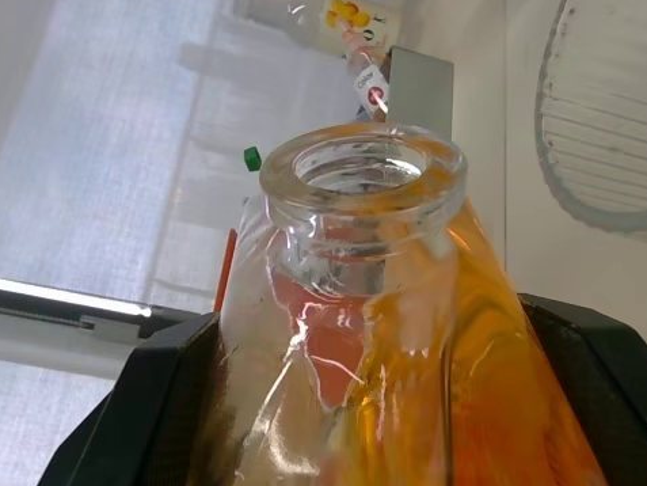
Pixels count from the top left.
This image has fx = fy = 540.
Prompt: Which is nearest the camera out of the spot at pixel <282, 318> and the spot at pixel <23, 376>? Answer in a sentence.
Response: From the camera's viewpoint, the closer of the spot at pixel <282, 318> and the spot at pixel <23, 376> is the spot at pixel <282, 318>.

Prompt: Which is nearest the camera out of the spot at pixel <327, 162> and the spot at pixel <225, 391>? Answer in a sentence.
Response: From the camera's viewpoint, the closer of the spot at pixel <327, 162> and the spot at pixel <225, 391> is the spot at pixel <225, 391>.

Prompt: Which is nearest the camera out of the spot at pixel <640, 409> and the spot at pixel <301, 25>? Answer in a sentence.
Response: From the camera's viewpoint, the closer of the spot at pixel <640, 409> and the spot at pixel <301, 25> is the spot at pixel <640, 409>.

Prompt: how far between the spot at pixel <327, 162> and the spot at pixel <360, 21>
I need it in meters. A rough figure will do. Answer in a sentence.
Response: The distance separating the spot at pixel <327, 162> and the spot at pixel <360, 21> is roughly 0.49 metres.

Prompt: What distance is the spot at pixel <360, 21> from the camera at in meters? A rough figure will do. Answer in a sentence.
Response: From the look of it, the spot at pixel <360, 21> is 0.54 metres from the camera.

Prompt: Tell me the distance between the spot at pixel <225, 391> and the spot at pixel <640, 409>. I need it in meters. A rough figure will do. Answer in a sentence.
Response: distance from the spot at pixel <225, 391> to the spot at pixel <640, 409> is roughly 0.05 metres

